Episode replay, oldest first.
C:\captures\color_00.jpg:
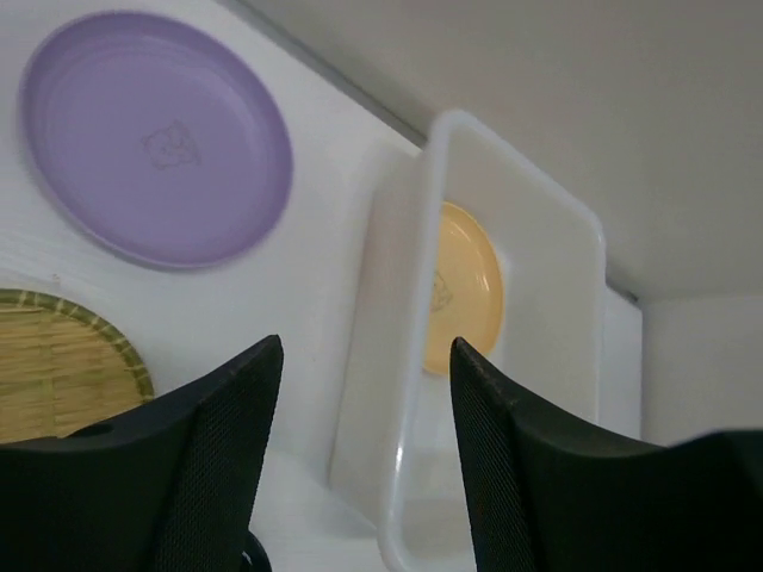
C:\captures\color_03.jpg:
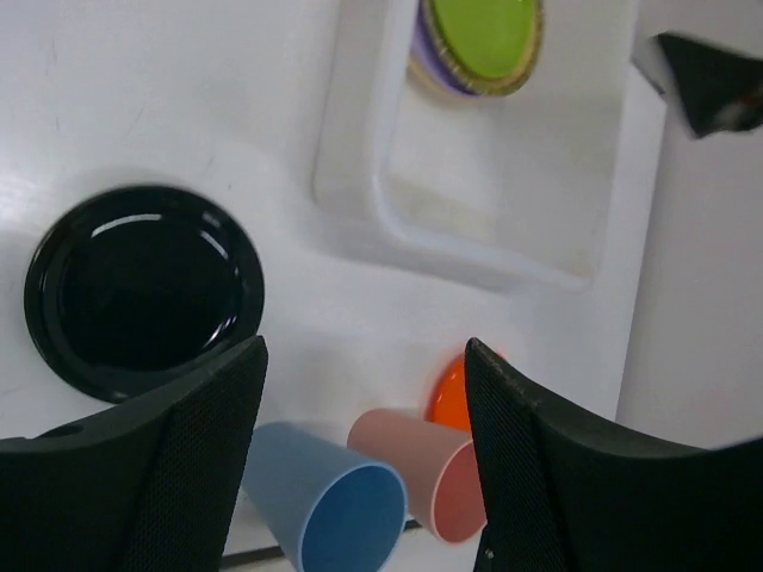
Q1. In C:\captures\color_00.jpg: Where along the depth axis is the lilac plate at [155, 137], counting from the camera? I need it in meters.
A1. Roughly 0.370 m.

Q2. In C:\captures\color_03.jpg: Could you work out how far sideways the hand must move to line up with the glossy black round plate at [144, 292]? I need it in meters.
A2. 0.158 m to the left, roughly.

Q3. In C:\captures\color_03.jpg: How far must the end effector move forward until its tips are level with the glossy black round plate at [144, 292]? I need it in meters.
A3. Roughly 0.119 m ahead of the tips.

